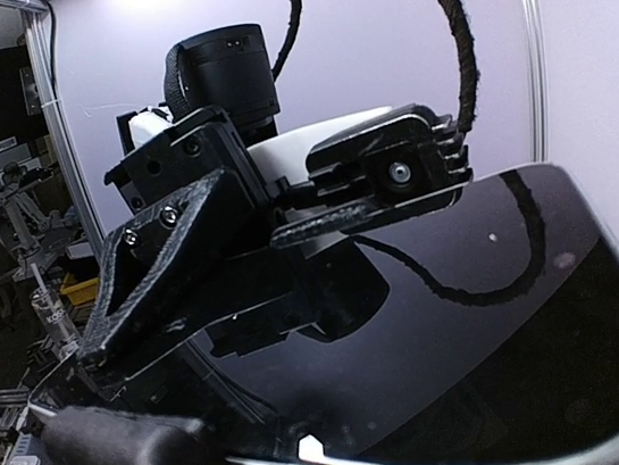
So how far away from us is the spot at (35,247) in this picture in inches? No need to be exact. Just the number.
46
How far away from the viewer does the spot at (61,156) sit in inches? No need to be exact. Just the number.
25
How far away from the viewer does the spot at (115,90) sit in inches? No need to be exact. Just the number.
25
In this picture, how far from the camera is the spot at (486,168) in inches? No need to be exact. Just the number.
32
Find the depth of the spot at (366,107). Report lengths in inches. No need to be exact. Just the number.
28
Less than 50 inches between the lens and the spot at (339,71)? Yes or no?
Yes
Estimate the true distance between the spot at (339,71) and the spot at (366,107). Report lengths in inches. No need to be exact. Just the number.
4
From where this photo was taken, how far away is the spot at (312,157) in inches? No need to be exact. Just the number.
5
